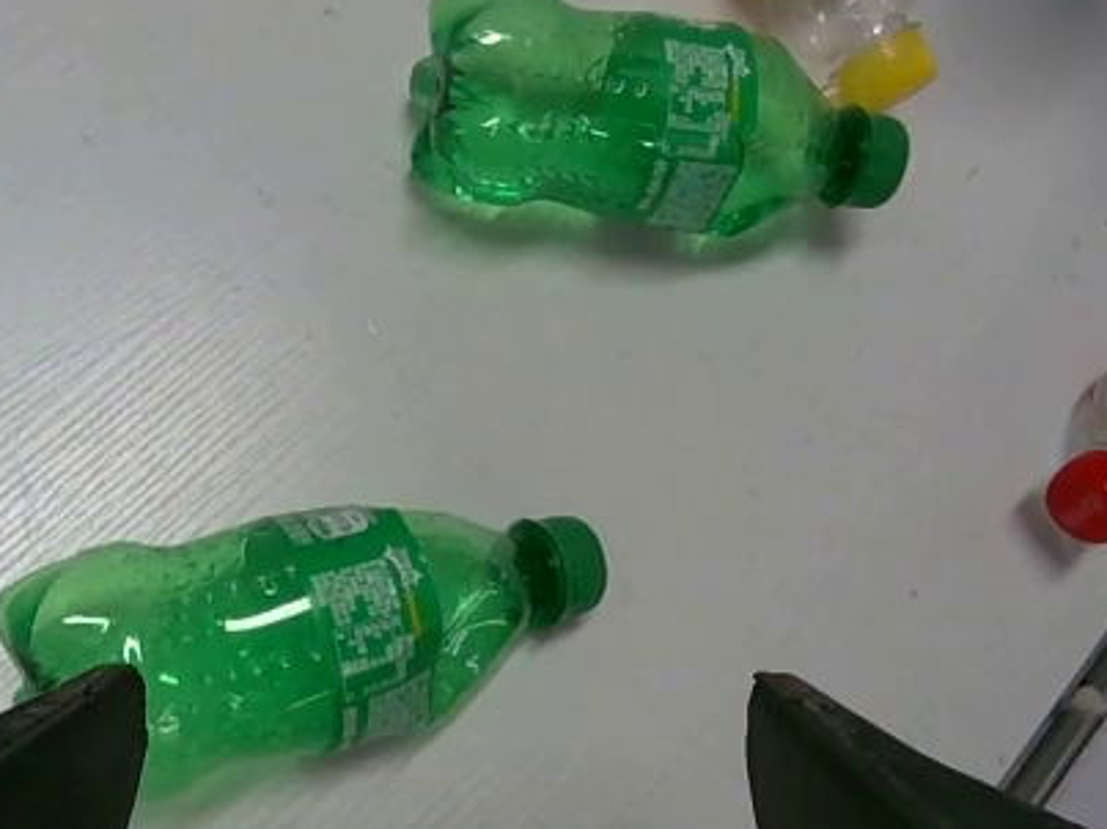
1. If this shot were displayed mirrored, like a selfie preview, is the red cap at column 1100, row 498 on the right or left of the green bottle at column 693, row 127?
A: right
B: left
B
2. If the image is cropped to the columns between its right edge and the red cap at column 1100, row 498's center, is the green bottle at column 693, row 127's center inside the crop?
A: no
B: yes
A
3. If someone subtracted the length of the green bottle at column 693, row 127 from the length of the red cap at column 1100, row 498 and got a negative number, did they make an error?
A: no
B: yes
A
